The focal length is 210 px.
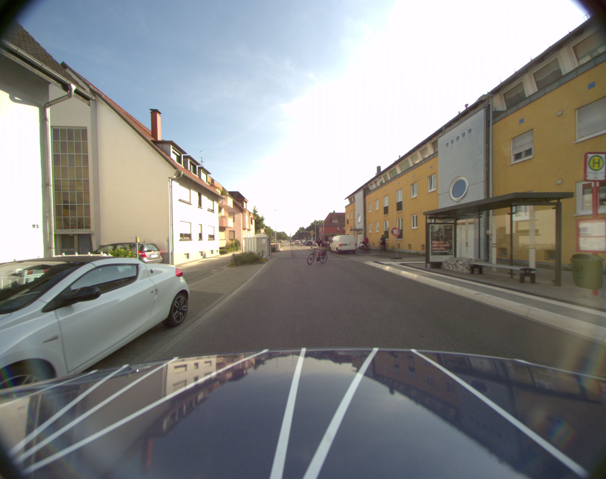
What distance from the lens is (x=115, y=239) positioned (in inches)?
520

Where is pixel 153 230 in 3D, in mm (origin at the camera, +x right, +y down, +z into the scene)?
(-9372, -713, 13200)

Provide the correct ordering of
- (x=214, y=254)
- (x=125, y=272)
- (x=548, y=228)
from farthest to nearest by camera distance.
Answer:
(x=214, y=254) → (x=548, y=228) → (x=125, y=272)

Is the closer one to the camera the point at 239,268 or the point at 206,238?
the point at 239,268

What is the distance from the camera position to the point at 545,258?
9217mm

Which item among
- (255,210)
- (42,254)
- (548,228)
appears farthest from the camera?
(255,210)

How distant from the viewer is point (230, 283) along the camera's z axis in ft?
28.5

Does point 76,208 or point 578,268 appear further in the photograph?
point 76,208

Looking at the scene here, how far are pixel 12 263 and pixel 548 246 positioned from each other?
1895 centimetres

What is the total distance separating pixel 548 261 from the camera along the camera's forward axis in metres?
9.26

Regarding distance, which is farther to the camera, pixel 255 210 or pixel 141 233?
pixel 255 210

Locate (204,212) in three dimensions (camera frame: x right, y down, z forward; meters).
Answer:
(-8.79, -2.56, 18.78)

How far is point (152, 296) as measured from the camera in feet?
10.8

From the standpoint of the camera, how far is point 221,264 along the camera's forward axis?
15357 millimetres

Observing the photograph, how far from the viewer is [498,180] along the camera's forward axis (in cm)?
1120

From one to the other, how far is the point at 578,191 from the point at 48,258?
18679mm

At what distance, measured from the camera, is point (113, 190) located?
13.1m

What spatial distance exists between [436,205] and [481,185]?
4.33 m

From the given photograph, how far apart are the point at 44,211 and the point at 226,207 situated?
23.3 m

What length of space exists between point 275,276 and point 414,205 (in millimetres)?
14961

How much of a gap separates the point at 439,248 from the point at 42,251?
14.6 metres

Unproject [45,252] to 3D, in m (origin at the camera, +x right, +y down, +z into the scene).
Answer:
(-8.14, 0.33, 6.70)

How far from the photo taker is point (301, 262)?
1561cm
